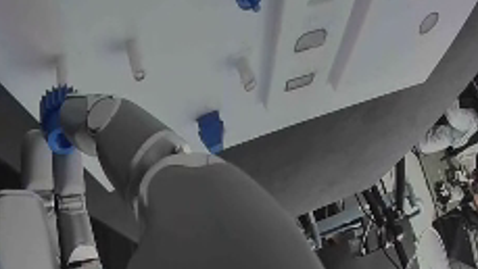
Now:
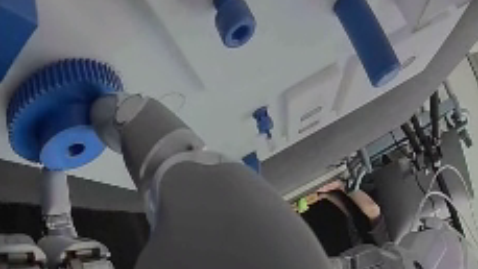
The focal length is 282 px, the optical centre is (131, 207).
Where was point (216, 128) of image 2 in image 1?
out of view
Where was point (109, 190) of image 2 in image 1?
out of view
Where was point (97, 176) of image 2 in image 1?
out of view
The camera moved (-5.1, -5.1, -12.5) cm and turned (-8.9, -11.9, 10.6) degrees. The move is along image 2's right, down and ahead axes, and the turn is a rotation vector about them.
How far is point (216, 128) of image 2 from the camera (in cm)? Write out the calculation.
Match in image 1: out of view, so can't triangulate
Depth ≈ 20.7 cm
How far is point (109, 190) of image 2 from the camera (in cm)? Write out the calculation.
Match in image 1: out of view, so can't triangulate
Depth ≈ 26.1 cm
